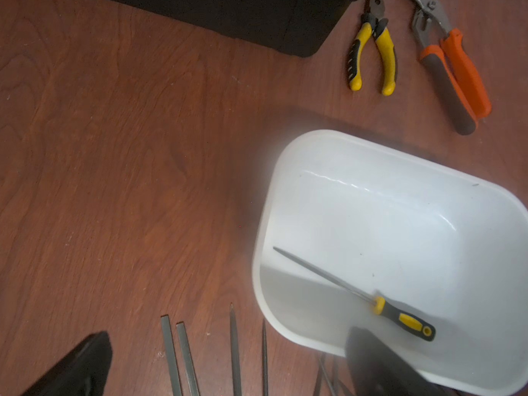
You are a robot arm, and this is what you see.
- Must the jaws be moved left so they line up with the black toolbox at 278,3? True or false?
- False.
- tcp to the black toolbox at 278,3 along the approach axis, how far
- 0.225 m.
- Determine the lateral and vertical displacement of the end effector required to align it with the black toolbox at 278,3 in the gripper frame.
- 0.045 m right and 0.128 m up.
